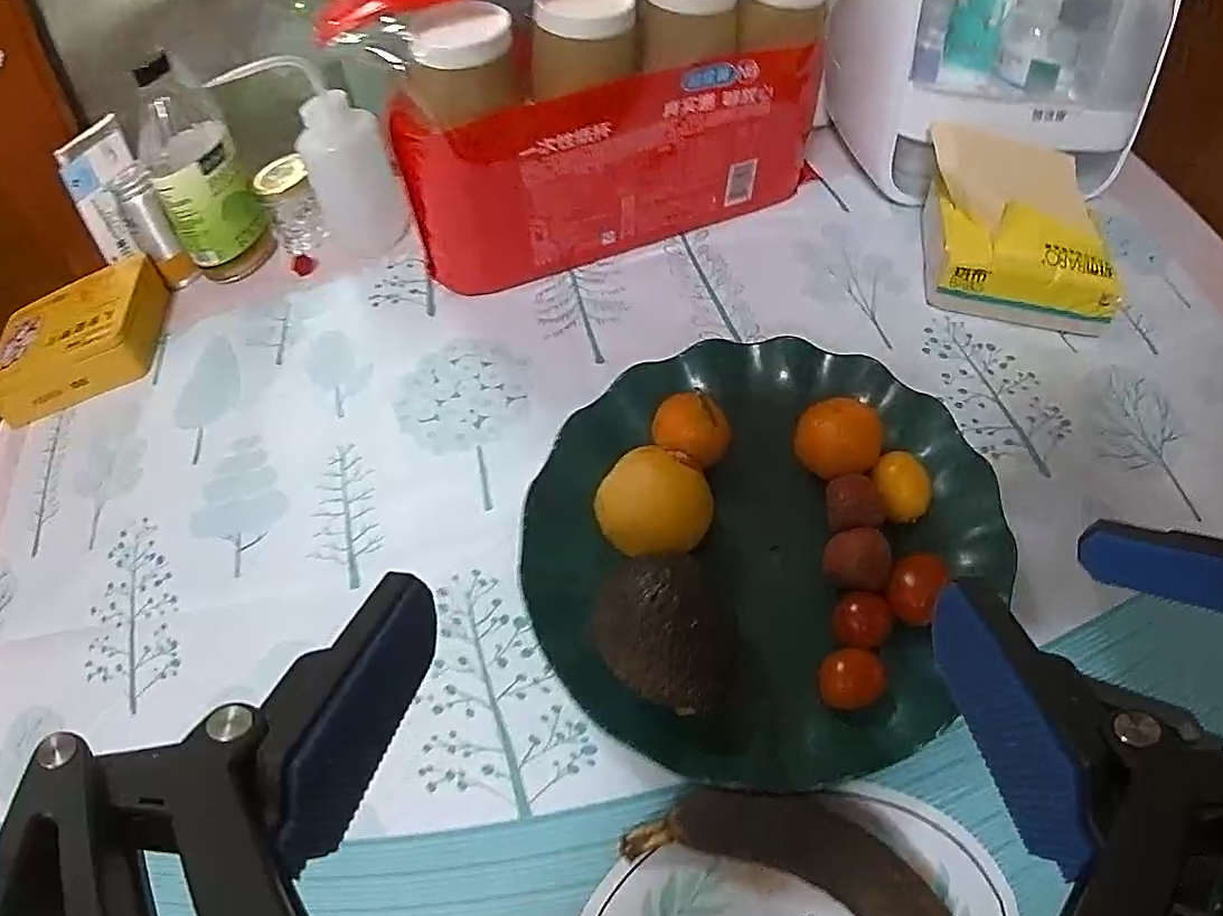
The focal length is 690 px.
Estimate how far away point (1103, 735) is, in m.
0.067
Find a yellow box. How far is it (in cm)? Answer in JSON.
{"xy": [86, 339], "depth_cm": 37.5}
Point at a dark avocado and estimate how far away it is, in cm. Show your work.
Location: (665, 636)
Edge pixels: (592, 634), (736, 634)
Span in pixels = 736 - 592 = 144 px
True span ≈ 5.8 cm
Distance from the camera = focal length × true span / span in pixels = 690 × 5.8 / 144 = 27.8 cm
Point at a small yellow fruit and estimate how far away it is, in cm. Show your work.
Location: (652, 506)
Edge pixels: (610, 469), (698, 542)
Span in pixels = √((698 - 610)² + (542 - 469)²) = 114 px
True span ≈ 5.2 cm
Distance from the camera = focal length × true span / span in pixels = 690 × 5.2 / 114 = 31.5 cm
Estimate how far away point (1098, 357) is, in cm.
41.5
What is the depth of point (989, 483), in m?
0.329
